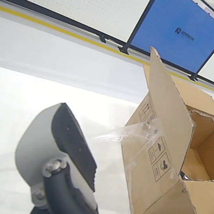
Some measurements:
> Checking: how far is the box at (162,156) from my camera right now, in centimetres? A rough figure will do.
32 centimetres
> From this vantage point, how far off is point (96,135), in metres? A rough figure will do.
0.51 metres
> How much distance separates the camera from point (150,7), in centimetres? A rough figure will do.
229 centimetres
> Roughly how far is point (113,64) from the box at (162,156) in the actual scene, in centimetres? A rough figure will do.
201 centimetres
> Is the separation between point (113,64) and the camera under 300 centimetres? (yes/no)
yes
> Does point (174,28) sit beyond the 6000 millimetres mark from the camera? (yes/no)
no
